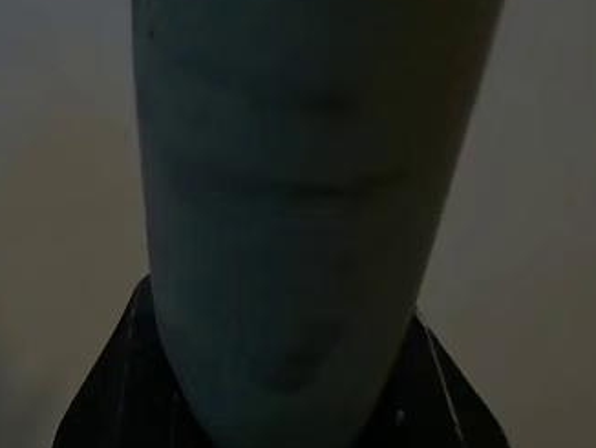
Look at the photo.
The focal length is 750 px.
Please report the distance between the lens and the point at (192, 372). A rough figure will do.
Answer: 7 cm.
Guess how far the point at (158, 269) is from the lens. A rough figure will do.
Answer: 7 cm.
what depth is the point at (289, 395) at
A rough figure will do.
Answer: 7 cm.
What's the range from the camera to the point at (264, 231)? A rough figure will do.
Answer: 6 cm.
